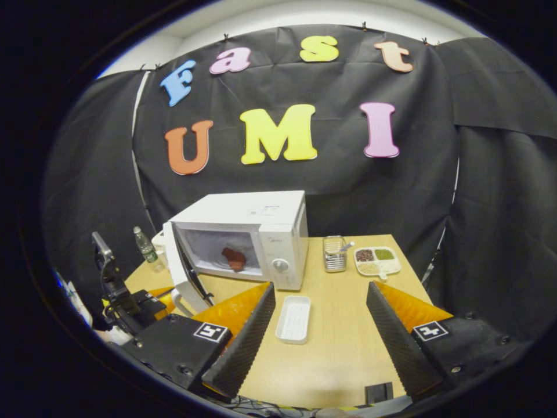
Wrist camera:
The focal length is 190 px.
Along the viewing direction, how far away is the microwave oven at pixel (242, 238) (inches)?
29.7

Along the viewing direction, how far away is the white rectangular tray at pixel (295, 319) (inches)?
15.9

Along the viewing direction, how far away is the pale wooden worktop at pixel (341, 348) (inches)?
11.8

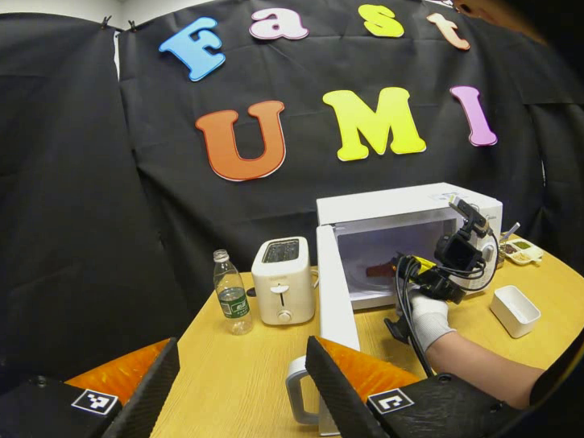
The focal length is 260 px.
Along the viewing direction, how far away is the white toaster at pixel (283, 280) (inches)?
19.4

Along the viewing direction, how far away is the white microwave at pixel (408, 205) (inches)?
19.5

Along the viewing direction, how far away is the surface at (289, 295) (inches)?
19.7

